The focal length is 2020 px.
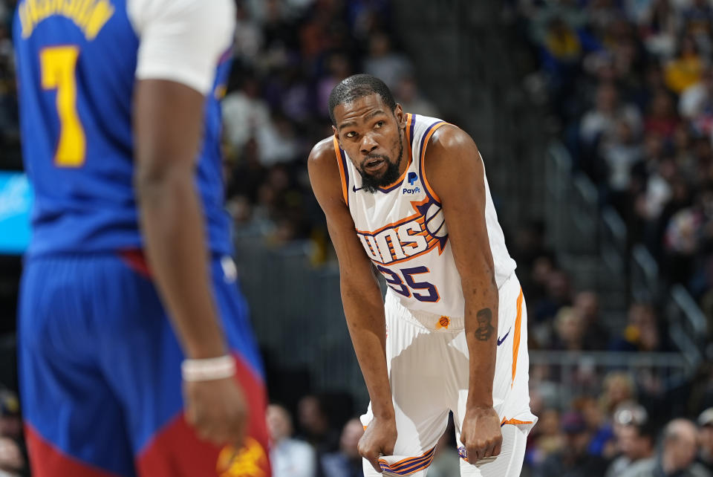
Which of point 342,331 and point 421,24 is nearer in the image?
point 342,331

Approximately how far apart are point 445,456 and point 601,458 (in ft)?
4.69

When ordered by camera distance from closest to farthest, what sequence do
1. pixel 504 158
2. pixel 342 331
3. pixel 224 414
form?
pixel 224 414 < pixel 342 331 < pixel 504 158

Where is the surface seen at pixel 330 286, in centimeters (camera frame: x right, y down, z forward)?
(-27, 50, 2098)

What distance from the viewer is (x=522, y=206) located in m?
25.4

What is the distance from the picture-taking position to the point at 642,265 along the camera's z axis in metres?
21.8

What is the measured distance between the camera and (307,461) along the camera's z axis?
17.7 meters

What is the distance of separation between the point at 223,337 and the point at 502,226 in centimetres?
1866

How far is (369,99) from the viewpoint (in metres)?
7.55

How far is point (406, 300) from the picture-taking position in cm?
866

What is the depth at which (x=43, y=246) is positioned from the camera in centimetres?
511

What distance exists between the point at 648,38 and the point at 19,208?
9.98m

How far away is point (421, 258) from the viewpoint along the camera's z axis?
8.20 m

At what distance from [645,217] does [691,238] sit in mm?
1010

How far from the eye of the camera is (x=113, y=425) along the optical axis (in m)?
5.19

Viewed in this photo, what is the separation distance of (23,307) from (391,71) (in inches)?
807

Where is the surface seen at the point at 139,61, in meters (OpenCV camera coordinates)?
(-0.52, -0.43, 4.87)

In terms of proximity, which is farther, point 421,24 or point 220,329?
point 421,24

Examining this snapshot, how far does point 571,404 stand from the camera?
18.2m

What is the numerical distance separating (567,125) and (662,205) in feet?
15.1

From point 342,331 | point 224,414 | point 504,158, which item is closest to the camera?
point 224,414

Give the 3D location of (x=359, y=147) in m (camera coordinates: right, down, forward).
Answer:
(0.01, -0.34, 7.58)

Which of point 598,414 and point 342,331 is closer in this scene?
point 598,414
